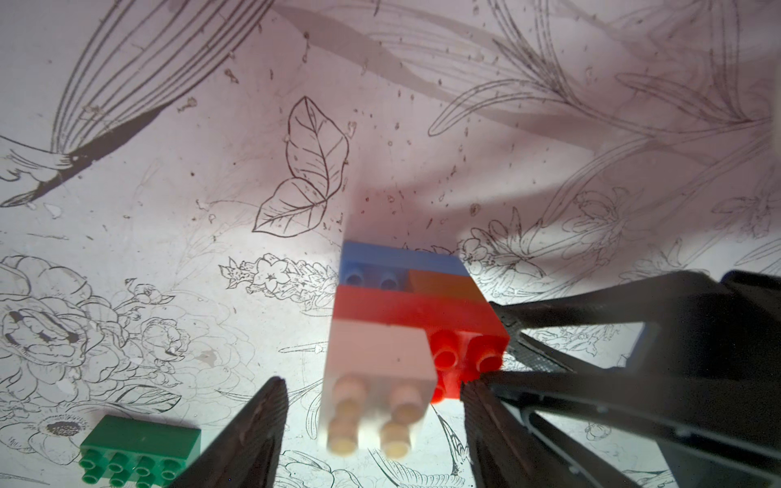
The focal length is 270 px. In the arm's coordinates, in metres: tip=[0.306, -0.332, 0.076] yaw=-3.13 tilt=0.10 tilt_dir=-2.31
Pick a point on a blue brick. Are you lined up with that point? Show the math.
Blue brick: pixel (372, 265)
Spot straight below the gripper: (378, 394)
Gap right in the image ≈ 0.000 m
Gap up in the image ≈ 0.024 m
Image right, in the arm's axes = (cos(yaw), sin(yaw)) = (cos(-3.13), sin(-3.13)) = (-1.000, -0.012)
Image up, in the arm's axes = (-sin(yaw), cos(yaw)) = (0.012, -1.000)
Move = gap right × image right + gap up × image up = 0.000 × (-1.000, -0.012) + 0.024 × (0.012, -1.000) = (0.000, -0.024) m
Goal = tip + move = (0.306, -0.332) + (0.000, -0.024) = (0.306, -0.356) m
Distance to move = √(0.000² + (-0.024)²) = 0.024 m
Lined up (within 0.02 m)? 0.024 ≥ 0.02, so no
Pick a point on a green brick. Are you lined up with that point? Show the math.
Green brick: pixel (139, 451)
Spot straight below the gripper: (378, 394)
Gap right in the image ≈ -0.151 m
Gap up in the image ≈ -0.102 m
Image right, in the arm's axes = (cos(yaw), sin(yaw)) = (cos(-3.13), sin(-3.13)) = (-1.000, -0.012)
Image up, in the arm's axes = (-sin(yaw), cos(yaw)) = (0.012, -1.000)
Move = gap right × image right + gap up × image up = -0.151 × (-1.000, -0.012) + (-0.102) × (0.012, -1.000) = (0.150, 0.104) m
Goal = tip + move = (0.306, -0.332) + (0.150, 0.104) = (0.456, -0.228) m
Distance to move = √(0.150² + 0.104²) = 0.183 m
Lined up (within 0.02 m)? 0.183 ≥ 0.02, so no
